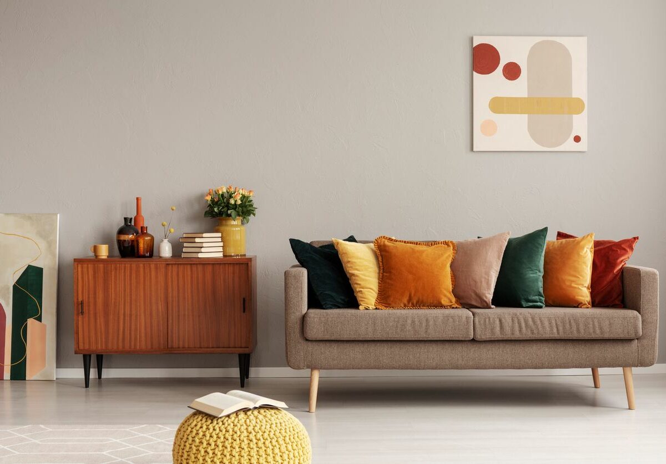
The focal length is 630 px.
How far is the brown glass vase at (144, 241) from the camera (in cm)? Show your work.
Edges: (144, 225), (144, 257)
Actual size ~ 19.6 cm
Apparent size = 257 - 225 = 32 px
Distance = focal length * actual size / apparent size = 630 * 19.6 / 32 = 385.9 cm
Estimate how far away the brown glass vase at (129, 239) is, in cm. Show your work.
Edges: (129, 217), (124, 257)
Actual size ~ 25.3 cm
Apparent size = sqrt((129 - 124)**2 + (257 - 217)**2) = 40 px
Distance = focal length * actual size / apparent size = 630 * 25.3 / 40 = 398.5 cm
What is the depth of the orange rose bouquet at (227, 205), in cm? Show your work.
Edges: (205, 207), (257, 207)
Actual size ~ 31.9 cm
Apparent size = 257 - 205 = 52 px
Distance = focal length * actual size / apparent size = 630 * 31.9 / 52 = 386.5 cm
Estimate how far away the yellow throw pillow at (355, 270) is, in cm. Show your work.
Edges: (343, 240), (372, 309)
Actual size ~ 40.7 cm
Apparent size = sqrt((372 - 343)**2 + (309 - 240)**2) = 75 px
Distance = focal length * actual size / apparent size = 630 * 40.7 / 75 = 341.9 cm
